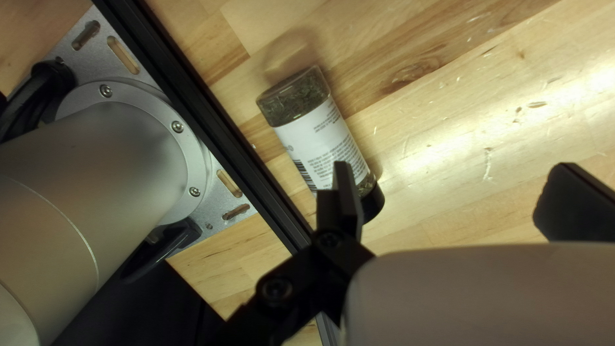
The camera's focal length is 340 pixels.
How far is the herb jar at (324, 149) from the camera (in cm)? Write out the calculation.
Actual size ≈ 4.1 cm
Endpoints: (295, 165), (351, 136)
Size in the image = sqrt((351 - 295)^2 + (165 - 136)^2) = 63 px
Depth = focal length * actual size / size in the image = 340 * 4.1 / 63 = 22.1 cm
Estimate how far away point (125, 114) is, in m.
0.223
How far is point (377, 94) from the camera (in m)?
0.231
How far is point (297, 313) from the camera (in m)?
0.096
